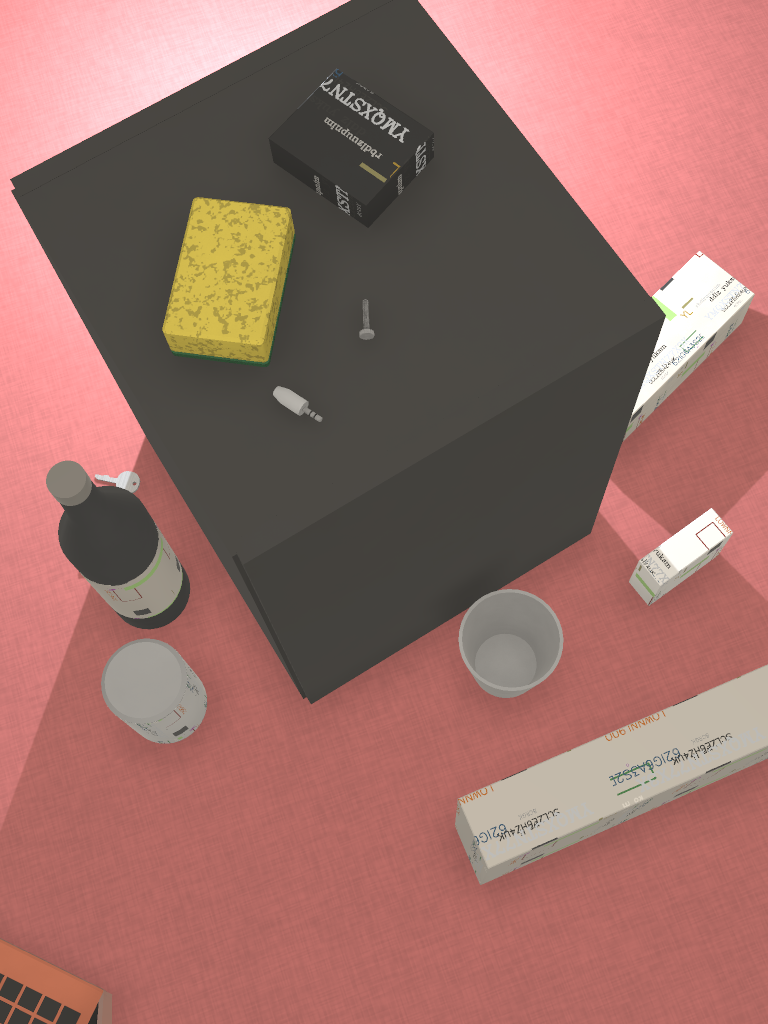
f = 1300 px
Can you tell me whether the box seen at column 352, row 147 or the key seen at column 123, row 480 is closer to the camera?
The box.
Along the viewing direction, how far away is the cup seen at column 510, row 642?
47.8 in.
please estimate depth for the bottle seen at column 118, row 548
41.2 in.
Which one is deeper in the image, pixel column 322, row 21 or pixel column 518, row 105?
Pixel column 518, row 105.
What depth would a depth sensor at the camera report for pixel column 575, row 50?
56.5 in.
